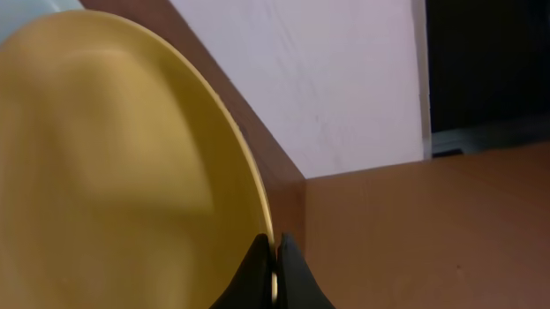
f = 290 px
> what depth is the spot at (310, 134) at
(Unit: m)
The estimated depth of the spot at (310, 134) from the camera is 0.79 metres.
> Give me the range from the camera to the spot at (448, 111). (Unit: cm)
The spot at (448, 111) lies at roughly 75 centimetres from the camera.
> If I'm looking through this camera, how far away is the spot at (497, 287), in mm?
From the lens, the spot at (497, 287) is about 665 millimetres away.
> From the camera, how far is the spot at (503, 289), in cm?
The distance from the camera to the spot at (503, 289) is 66 centimetres.
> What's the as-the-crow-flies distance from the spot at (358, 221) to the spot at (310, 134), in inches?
The straight-line distance between the spot at (358, 221) and the spot at (310, 134) is 12 inches.
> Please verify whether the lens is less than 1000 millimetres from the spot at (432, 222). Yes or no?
yes
